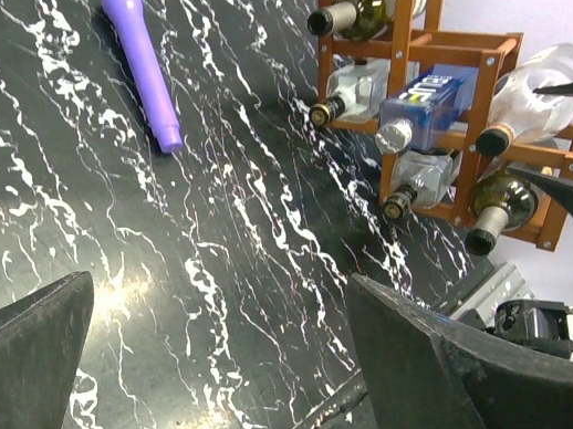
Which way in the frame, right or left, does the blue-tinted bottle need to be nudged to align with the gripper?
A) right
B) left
B) left
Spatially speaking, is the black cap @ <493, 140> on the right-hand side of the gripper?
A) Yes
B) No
A) Yes
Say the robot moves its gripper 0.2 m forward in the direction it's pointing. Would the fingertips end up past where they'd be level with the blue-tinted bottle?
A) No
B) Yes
A) No
